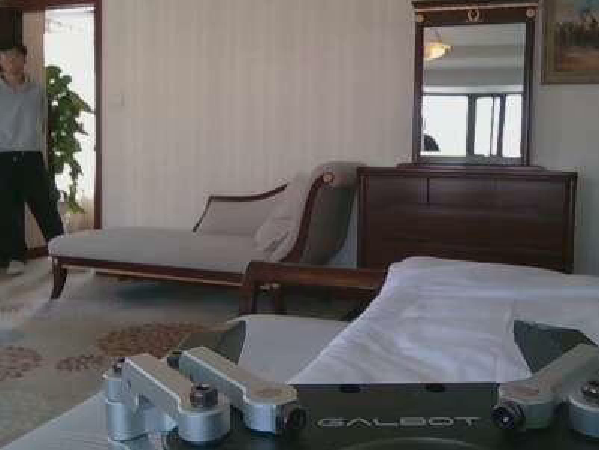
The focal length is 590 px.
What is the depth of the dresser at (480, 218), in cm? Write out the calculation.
Real span ≈ 113.9 cm
Opposite edges: (359, 216), (574, 220)
Span in the image = sqrt((574 - 359)^2 + (220 - 216)^2) = 215 px
Distance = focal length * real span / span in the image = 590 * 113.9 / 215 = 312.6 cm
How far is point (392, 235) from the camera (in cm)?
327.8
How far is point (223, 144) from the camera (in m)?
4.081
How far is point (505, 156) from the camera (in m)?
3.503
